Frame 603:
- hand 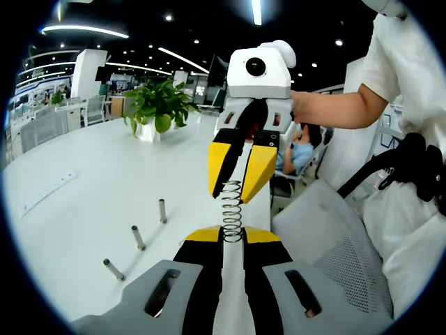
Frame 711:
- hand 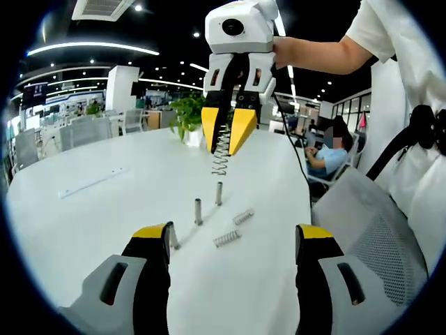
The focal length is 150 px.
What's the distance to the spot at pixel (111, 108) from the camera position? ~152.6 in
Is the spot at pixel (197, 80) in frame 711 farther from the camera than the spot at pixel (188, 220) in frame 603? yes
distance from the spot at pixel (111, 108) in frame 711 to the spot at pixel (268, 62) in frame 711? ~238.2 in
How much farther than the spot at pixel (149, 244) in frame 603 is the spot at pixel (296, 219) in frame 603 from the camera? ~2.8 in
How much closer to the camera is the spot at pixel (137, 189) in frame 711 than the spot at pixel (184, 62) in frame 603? 177.9 in
